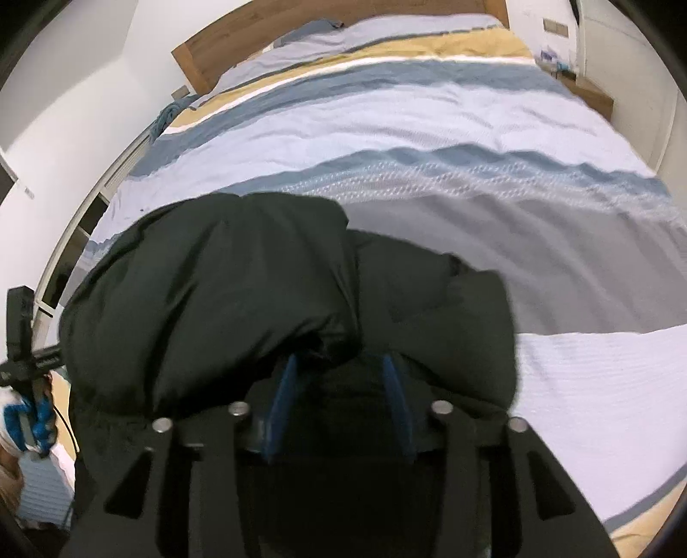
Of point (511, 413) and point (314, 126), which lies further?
point (314, 126)

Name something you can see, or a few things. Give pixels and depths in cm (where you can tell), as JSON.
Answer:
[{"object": "coat", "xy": [214, 300], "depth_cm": 12.5}, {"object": "wooden headboard", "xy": [201, 51]}]

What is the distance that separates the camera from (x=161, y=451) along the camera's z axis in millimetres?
49

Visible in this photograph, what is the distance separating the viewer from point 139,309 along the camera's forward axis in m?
0.113

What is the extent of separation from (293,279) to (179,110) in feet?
5.547

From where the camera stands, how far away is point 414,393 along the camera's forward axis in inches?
3.31

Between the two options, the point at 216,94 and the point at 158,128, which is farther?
the point at 158,128

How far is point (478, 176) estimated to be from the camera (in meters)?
0.249

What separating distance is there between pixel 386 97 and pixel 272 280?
19.59 inches

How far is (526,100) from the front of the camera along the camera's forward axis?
325mm

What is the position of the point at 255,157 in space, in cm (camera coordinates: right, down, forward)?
(-15.7, -24.4, 43.5)

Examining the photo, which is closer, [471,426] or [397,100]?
[471,426]

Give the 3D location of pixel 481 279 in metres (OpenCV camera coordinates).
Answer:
(0.087, -0.005, 0.147)

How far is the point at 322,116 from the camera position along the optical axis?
1.476ft

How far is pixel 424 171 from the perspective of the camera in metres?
0.277

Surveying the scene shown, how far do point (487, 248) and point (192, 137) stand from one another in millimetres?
962

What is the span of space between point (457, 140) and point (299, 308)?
1.060ft

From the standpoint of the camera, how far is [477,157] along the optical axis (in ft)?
0.867
